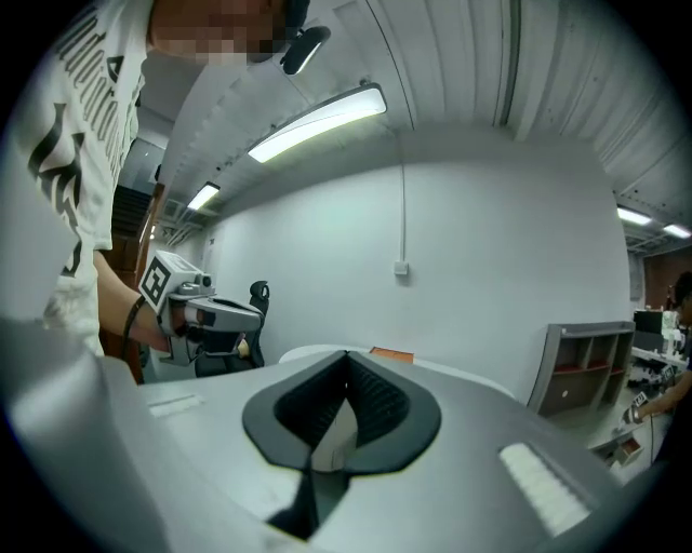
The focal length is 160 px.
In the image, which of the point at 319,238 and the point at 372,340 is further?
the point at 319,238

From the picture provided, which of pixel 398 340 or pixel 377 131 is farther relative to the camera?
pixel 377 131

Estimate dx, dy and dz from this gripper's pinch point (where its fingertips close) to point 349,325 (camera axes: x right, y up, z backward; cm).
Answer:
(2.0, -35.4, -110.3)

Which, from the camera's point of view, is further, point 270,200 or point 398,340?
point 270,200

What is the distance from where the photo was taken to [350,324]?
47.47 inches

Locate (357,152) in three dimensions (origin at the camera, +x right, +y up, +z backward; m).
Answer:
(0.089, 1.141, -1.361)

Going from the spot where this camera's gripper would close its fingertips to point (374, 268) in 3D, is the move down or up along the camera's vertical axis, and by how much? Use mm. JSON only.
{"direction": "up", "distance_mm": 80}

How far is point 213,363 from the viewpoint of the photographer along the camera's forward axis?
997mm

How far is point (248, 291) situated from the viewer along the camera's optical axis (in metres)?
1.919

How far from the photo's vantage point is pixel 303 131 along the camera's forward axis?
3.022 feet

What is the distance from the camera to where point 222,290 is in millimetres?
2357

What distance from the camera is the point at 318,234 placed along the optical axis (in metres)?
1.447

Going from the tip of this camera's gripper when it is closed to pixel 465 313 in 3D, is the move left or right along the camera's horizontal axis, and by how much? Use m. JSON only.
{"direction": "right", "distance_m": 0.725}

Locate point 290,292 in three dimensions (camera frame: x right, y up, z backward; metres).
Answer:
(-0.562, -0.195, -1.538)

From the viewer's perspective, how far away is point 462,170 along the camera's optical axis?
929mm

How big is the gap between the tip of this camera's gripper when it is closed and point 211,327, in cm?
19.4

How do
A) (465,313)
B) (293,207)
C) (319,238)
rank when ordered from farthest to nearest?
(293,207)
(319,238)
(465,313)

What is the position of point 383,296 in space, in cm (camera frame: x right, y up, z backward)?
(24.5, -16.9, -111.7)

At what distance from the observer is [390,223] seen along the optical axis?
3.766 ft

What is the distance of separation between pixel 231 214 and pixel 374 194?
263.9 cm

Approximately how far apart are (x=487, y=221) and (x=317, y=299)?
1.390m

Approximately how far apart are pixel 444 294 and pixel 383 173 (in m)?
1.043

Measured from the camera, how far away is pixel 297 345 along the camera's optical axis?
1.436 meters

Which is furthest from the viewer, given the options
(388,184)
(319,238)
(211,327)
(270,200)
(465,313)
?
(270,200)

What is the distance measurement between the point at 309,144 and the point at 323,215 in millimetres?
840

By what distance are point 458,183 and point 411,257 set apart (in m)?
0.648

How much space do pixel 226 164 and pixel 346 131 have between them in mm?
1650
